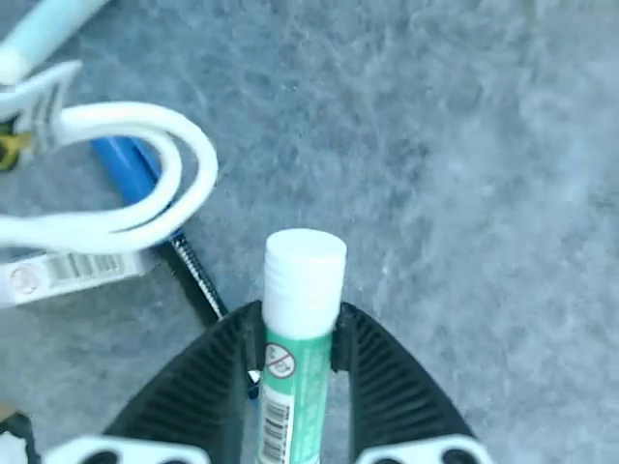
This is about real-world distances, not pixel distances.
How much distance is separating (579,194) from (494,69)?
0.175ft

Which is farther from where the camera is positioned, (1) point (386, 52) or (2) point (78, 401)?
(2) point (78, 401)

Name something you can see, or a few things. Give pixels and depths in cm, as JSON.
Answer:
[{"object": "glue stick", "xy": [305, 280], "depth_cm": 10.9}]

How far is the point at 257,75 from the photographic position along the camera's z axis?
0.151 m

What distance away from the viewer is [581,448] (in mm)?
174

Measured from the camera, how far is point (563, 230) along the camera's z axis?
0.514 feet

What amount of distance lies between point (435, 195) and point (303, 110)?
5.6 centimetres

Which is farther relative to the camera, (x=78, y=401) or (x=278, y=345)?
(x=78, y=401)

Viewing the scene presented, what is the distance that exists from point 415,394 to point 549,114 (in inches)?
4.32

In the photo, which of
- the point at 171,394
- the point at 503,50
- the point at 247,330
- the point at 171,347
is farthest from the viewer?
the point at 171,347

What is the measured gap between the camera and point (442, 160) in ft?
0.504

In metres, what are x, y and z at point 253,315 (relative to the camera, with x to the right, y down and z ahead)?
(-0.018, 0.022, 0.118)

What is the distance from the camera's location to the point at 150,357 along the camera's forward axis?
178 millimetres

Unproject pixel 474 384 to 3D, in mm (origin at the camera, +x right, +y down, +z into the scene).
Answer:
(60, 60, 172)

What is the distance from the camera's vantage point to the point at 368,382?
95 mm

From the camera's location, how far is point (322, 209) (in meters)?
0.161

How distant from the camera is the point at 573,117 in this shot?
14.8 cm

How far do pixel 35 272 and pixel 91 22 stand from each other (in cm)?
9.0
